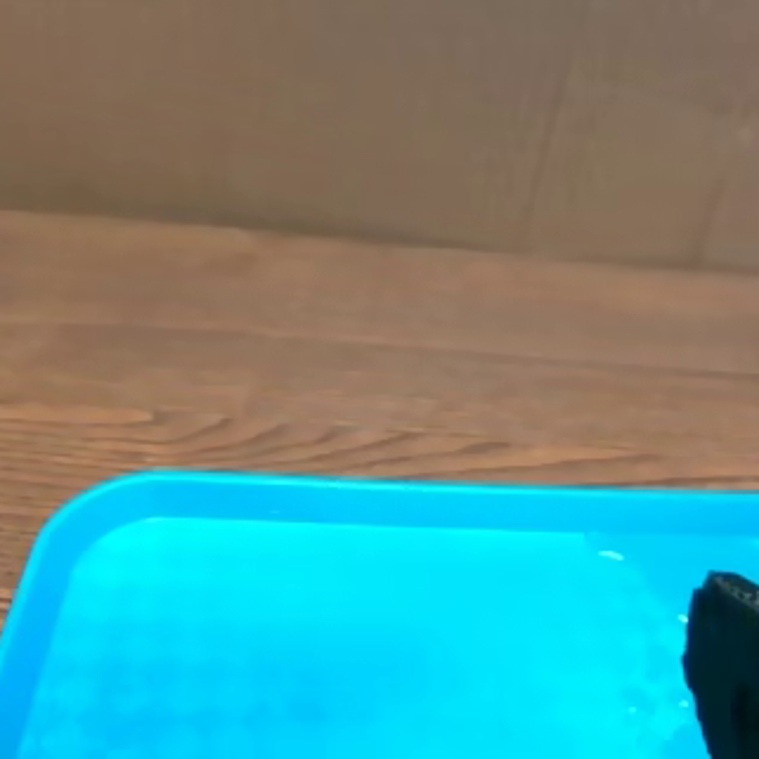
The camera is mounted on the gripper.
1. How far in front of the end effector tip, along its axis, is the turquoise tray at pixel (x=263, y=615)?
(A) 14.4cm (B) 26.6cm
(A)
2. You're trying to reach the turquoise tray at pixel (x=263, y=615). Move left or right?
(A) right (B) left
(B)
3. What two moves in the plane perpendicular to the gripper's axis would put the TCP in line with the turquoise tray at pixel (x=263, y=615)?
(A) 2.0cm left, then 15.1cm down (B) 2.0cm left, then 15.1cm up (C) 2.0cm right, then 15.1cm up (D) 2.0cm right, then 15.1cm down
(A)
